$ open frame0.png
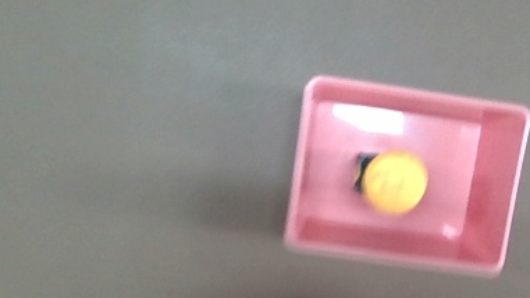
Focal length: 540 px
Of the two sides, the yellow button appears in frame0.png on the right.
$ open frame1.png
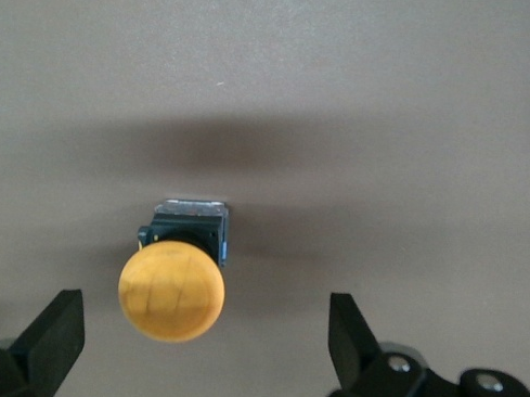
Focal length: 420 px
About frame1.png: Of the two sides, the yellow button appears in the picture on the left.
